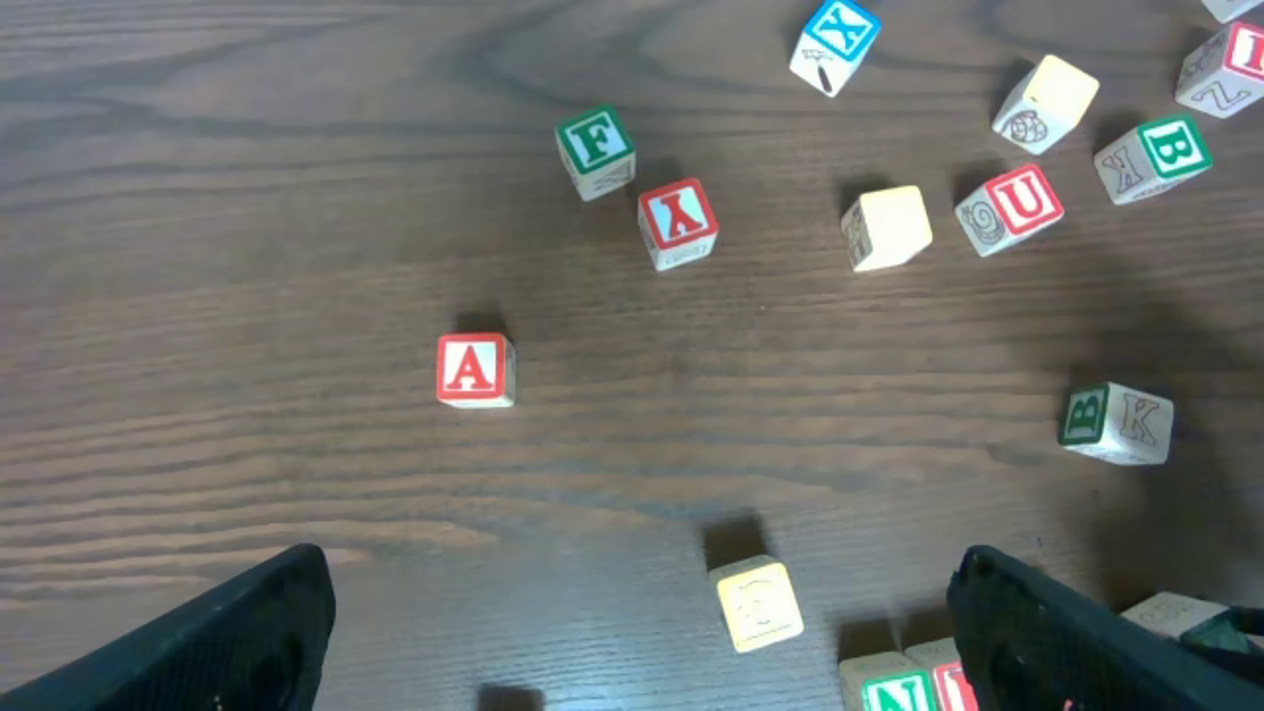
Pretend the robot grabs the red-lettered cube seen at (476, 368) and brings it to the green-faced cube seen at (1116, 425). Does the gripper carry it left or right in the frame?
Right.
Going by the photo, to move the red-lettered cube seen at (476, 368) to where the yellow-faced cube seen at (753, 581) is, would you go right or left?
Right.
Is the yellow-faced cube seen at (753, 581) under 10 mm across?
No.
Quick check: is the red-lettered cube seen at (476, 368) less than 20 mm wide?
No.
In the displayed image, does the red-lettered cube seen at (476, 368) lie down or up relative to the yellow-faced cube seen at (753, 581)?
Up.
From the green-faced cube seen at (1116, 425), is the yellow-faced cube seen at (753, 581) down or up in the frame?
Down.
